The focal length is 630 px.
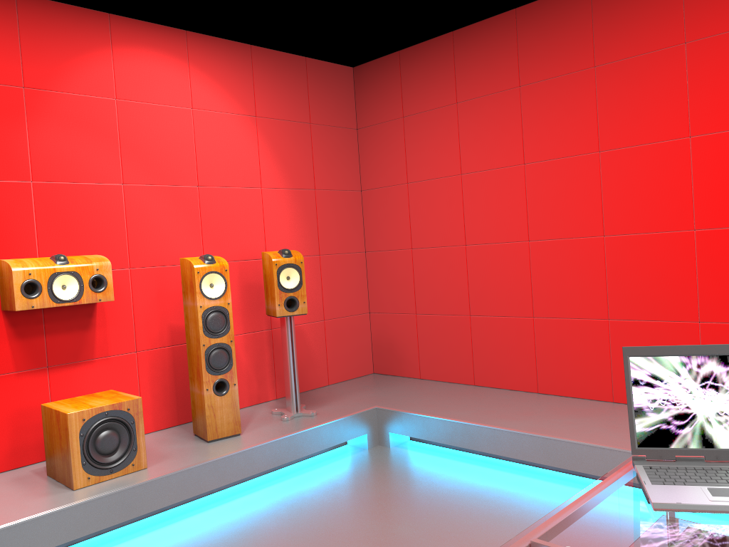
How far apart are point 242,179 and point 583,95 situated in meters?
2.26

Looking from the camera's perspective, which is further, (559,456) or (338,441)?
(338,441)

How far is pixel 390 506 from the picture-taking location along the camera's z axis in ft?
10.2

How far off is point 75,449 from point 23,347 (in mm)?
752

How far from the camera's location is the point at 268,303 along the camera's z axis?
4.00m

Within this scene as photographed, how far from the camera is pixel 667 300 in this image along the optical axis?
3.53 meters

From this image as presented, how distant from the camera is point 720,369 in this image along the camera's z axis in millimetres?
1515

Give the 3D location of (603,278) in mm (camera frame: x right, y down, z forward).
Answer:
(1429, 32, 3778)

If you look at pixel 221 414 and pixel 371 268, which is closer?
pixel 221 414

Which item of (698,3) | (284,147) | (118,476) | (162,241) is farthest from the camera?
(284,147)

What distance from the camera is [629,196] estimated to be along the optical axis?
143 inches

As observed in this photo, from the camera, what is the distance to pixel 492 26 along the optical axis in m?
4.19

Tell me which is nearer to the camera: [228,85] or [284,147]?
[228,85]

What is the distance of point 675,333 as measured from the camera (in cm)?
351

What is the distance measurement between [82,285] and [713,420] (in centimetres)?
296

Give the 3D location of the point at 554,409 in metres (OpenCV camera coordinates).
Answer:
(1.12, 0.80, 3.72)

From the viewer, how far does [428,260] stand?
15.4ft

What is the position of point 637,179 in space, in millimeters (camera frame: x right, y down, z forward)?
(1555, -537, 3596)

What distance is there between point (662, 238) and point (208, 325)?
8.46 ft

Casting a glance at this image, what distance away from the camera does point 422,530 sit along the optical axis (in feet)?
9.24

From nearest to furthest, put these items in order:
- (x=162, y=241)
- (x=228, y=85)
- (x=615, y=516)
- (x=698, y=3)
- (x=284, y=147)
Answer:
(x=615, y=516) → (x=698, y=3) → (x=162, y=241) → (x=228, y=85) → (x=284, y=147)

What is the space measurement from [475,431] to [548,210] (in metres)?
1.47

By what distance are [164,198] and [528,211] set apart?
7.60ft
